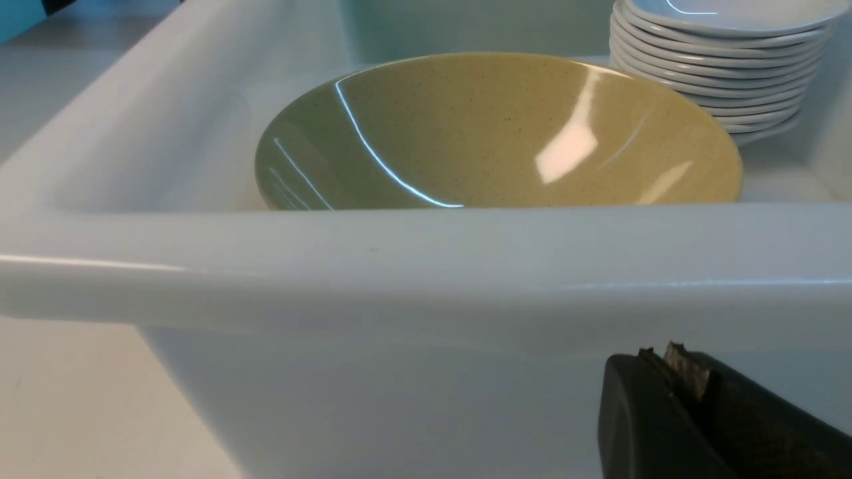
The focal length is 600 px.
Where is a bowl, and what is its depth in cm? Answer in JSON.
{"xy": [474, 130], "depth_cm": 35.7}
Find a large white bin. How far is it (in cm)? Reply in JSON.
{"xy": [383, 341], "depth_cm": 12.6}
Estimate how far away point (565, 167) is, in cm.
34.4
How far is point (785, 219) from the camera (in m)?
0.129
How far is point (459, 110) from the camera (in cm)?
35.7
